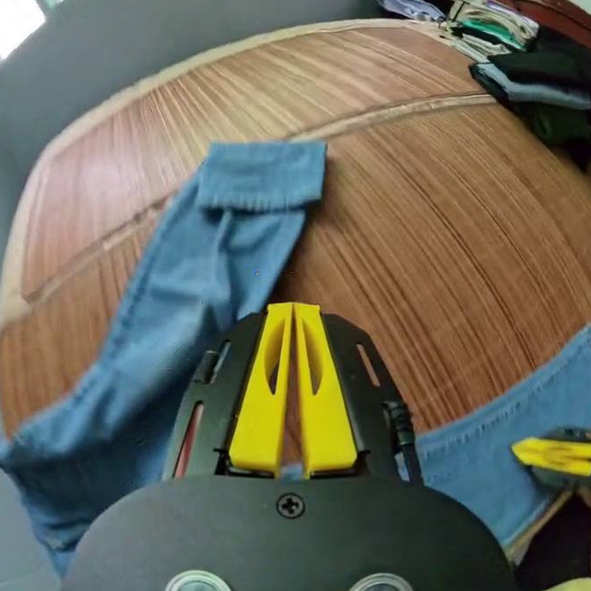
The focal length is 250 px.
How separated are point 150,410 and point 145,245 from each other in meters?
0.233

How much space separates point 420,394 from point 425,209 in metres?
0.246

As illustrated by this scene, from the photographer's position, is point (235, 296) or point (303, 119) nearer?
point (235, 296)

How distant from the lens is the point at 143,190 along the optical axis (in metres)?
0.376

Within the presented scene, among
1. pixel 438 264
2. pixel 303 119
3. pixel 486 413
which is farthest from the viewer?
pixel 303 119

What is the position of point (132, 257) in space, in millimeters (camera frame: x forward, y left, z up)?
(325, 242, 59)

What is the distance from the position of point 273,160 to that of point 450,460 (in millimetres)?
446

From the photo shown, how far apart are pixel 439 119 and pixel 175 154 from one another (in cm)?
52.6

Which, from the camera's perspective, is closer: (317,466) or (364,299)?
(317,466)

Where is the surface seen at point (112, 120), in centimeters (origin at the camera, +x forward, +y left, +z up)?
(52.4, 54.3, 53.7)

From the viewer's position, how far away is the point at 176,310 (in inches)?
11.17

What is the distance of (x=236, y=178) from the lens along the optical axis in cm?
33.3

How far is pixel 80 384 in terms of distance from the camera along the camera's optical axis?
10.04 inches

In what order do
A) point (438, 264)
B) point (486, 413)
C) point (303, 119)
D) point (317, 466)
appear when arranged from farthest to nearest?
1. point (303, 119)
2. point (438, 264)
3. point (486, 413)
4. point (317, 466)

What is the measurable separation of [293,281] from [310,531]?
260 mm

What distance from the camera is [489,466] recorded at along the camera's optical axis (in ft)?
0.627

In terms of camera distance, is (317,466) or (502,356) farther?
(502,356)

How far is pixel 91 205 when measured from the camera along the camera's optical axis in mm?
387

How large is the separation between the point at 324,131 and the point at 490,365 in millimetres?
438

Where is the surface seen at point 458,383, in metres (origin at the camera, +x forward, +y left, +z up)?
(0.235, -0.184, -0.096)

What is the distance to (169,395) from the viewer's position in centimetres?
24.9

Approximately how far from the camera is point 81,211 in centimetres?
38.5

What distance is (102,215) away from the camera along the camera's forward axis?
1.215 ft
